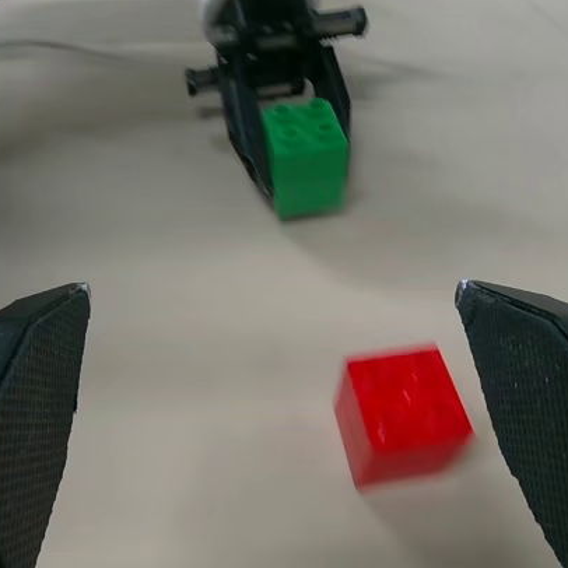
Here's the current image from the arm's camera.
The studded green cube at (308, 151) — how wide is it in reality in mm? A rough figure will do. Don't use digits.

thirty-three millimetres

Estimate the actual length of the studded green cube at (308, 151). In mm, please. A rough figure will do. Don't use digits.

forty-nine millimetres

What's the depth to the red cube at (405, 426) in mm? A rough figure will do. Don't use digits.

one hundred fifty-eight millimetres

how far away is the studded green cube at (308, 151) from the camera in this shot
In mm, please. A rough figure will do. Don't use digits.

two hundred twenty-nine millimetres

